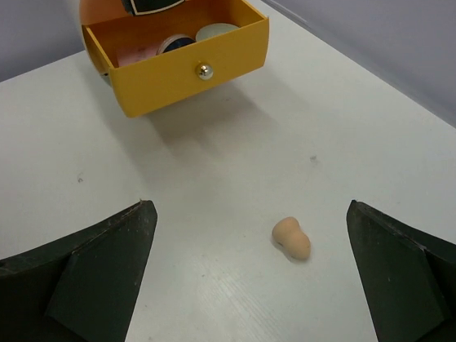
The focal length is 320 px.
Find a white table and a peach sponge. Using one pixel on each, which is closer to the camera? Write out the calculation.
White table: at (236, 147), depth ≈ 52.0 cm
Peach sponge: at (291, 238), depth ≈ 40.2 cm
Comparison: 40.2 < 52.0
Answer: peach sponge
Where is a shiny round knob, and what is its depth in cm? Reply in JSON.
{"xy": [205, 71], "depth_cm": 41.3}
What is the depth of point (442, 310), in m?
0.073
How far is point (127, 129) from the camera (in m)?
0.529
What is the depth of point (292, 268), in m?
0.410
